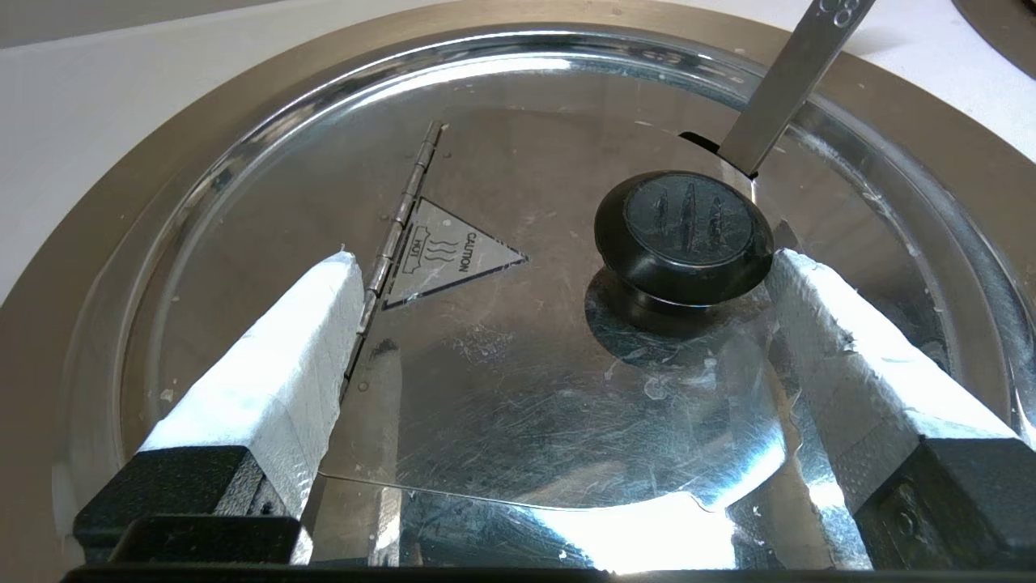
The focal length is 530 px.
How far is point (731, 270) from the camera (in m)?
0.12
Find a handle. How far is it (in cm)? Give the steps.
Pixel: (786, 81)
Endpoints: (774, 63), (813, 90)
Size in pixels = √((813 − 774)² + (90 − 63)²) = 47 px
True size ≈ 1.5 cm
Distance from the camera = focal length × true size ÷ size in pixels = 530 × 1.5 ÷ 47 = 16.9 cm
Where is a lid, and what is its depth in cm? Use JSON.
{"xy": [518, 406], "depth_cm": 12.8}
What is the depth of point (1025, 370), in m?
0.13
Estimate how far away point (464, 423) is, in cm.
12.6
